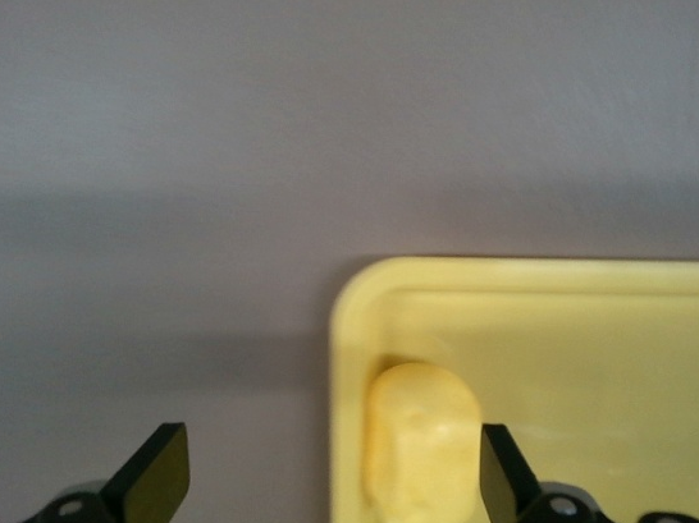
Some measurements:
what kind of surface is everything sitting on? a plain grey surface
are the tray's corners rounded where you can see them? yes, the visible one is rounded
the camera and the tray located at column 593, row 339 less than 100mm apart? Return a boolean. false
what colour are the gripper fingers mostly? black
